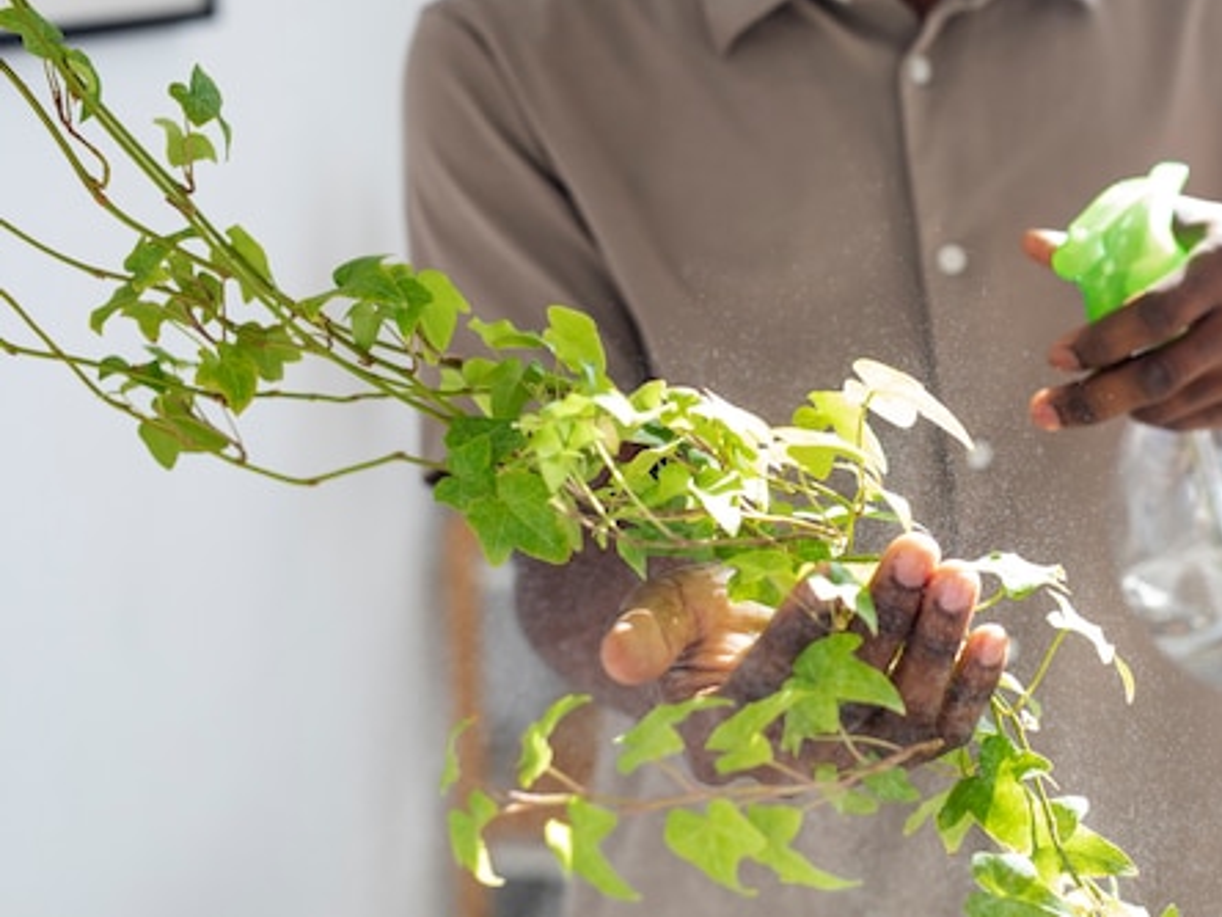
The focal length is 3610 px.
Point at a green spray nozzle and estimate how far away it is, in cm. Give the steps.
Pixel: (1124, 240)
Opposite edges: (1083, 301), (1179, 163)
Apparent span = sqrt((1179 - 1083)^2 + (301 - 163)^2) = 168 px
Physical span: about 5.8 cm
Distance from the camera = focal length * physical span / apparent span = 3610 * 5.8 / 168 = 124.6 cm
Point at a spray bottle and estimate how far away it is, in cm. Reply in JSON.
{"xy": [1217, 494], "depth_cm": 144.8}
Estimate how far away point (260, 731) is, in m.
1.617
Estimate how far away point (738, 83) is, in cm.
165.3
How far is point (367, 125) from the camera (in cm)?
193.2
